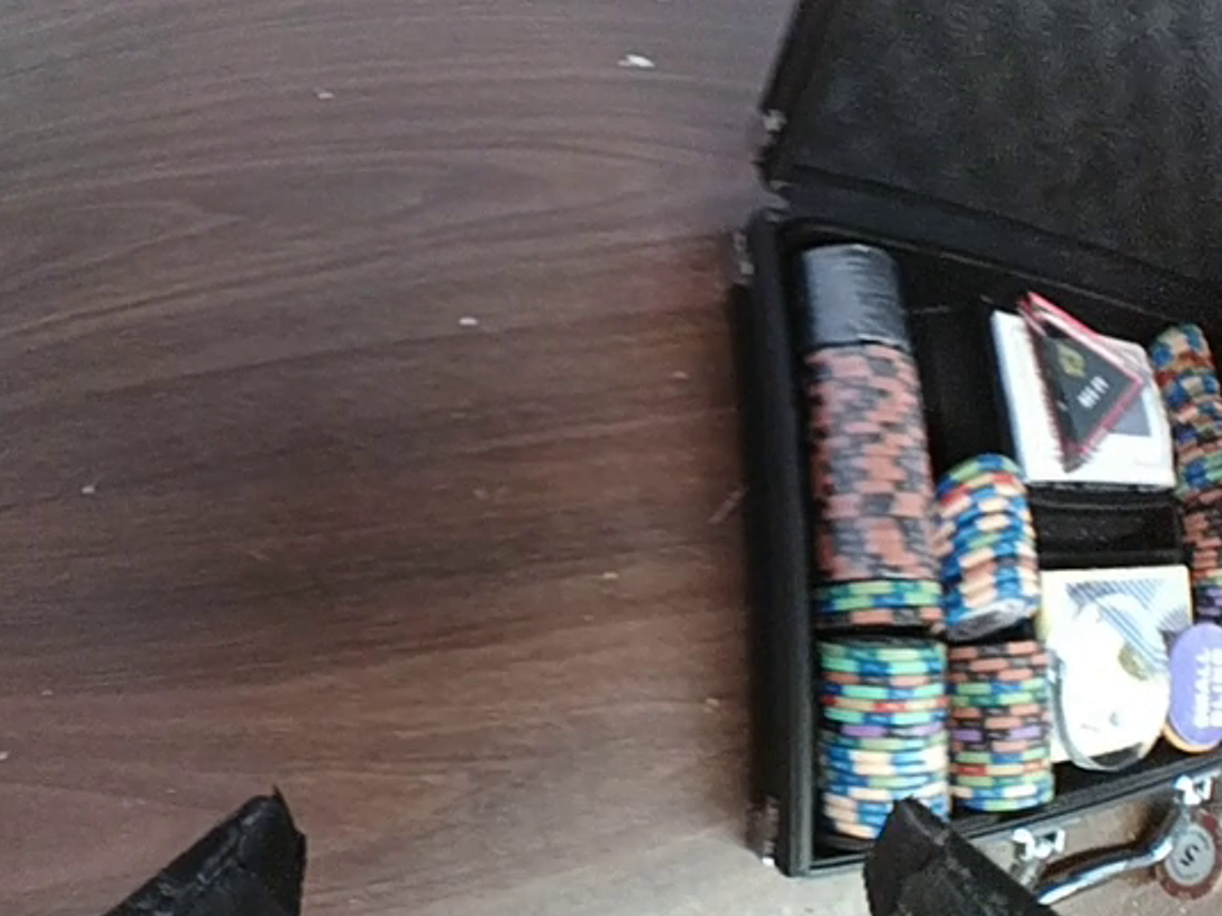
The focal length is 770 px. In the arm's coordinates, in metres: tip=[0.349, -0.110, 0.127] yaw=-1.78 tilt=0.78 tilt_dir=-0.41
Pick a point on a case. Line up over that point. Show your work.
Case: at (1026, 92)
Going straight down, the gripper lands at: (502, 776)
Gap right in the picture ≈ 0.160 m
Gap up in the picture ≈ 0.208 m
Picture right, in the arm's axes = (cos(yaw), sin(yaw)) = (cos(-1.78), sin(-1.78)) = (-0.208, -0.978)
Picture up, in the arm's axes = (-sin(yaw), cos(yaw)) = (0.978, -0.208)
Move = gap right × picture right + gap up × picture up = 0.160 × (-0.208, -0.978) + 0.208 × (0.978, -0.208) = (0.170, -0.200) m
Goal = tip + move = (0.349, -0.110) + (0.170, -0.200) = (0.519, -0.310) m
Distance to move = √(0.170² + (-0.200)²) = 0.262 m
Lined up already (within 0.02 m)? 0.262 ≥ 0.02, so no
